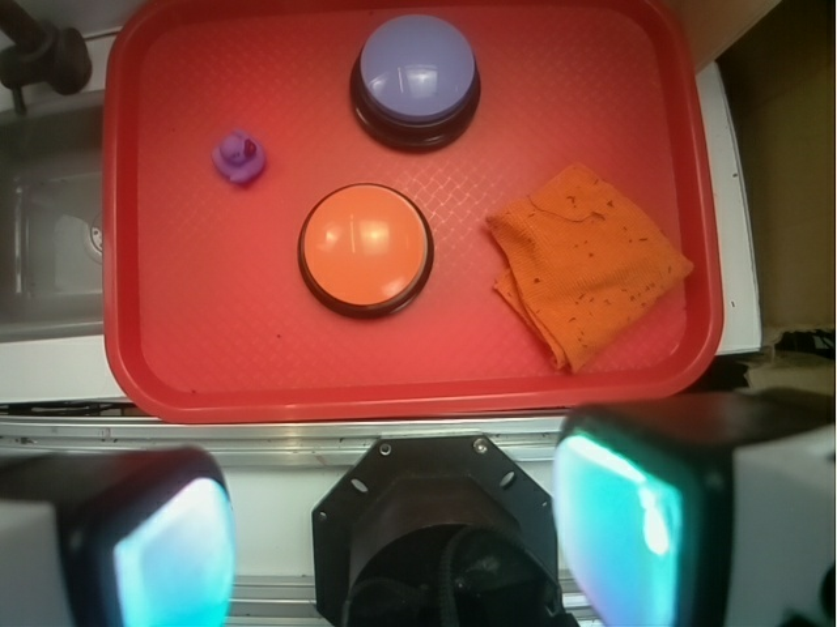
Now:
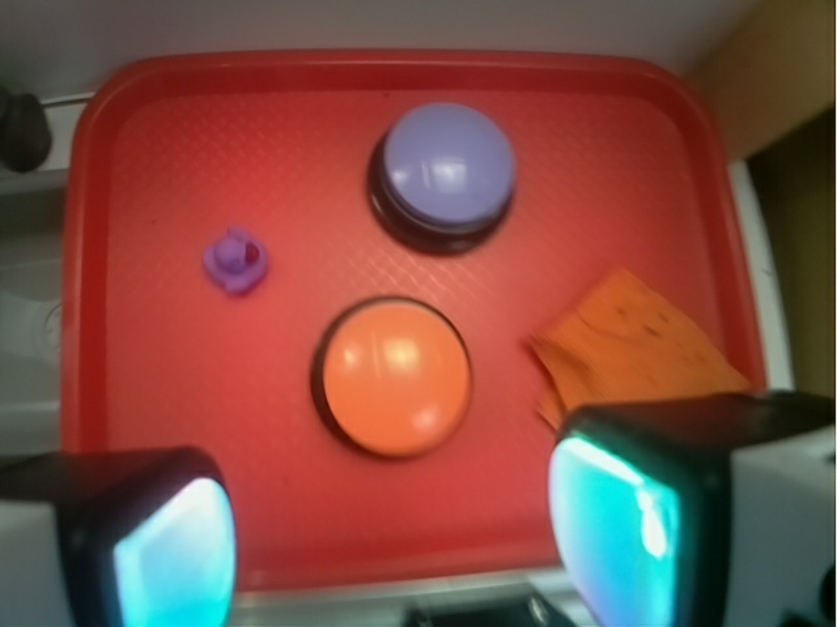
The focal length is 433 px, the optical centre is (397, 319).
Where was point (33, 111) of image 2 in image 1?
[76, 43]
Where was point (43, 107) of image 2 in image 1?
[85, 40]
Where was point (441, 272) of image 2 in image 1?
[412, 166]
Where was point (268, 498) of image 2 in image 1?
[266, 350]
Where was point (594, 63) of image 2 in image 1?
out of view
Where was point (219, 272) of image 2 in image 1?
[224, 165]
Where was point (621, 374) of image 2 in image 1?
[566, 251]
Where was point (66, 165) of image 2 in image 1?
[102, 86]
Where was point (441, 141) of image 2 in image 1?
[408, 47]
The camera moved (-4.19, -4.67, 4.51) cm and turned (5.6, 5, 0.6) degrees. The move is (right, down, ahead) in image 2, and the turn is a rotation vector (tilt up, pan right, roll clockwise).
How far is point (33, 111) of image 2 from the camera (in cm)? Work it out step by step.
Same point in image 1: (76, 43)
Lens distortion: too large to triangulate
Depth ≈ 22.7 cm
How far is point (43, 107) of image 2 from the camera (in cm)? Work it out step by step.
Same point in image 1: (85, 40)
Lens distortion: too large to triangulate
Depth ≈ 24.5 cm
